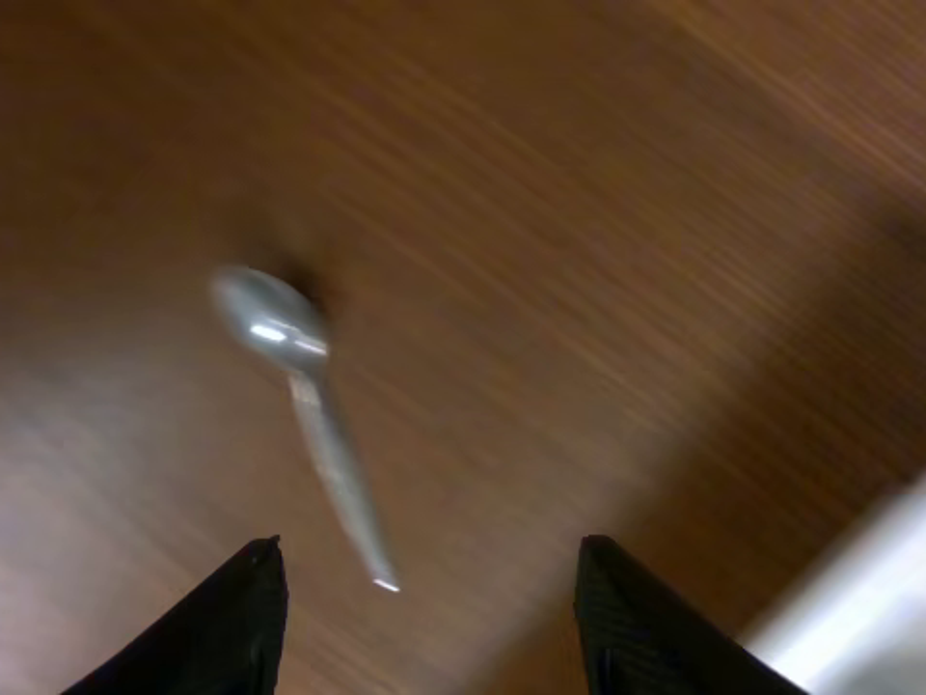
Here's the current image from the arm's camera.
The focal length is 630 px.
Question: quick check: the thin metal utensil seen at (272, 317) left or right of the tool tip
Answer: Left.

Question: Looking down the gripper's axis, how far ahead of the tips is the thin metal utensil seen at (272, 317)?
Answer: 0.133 meters.

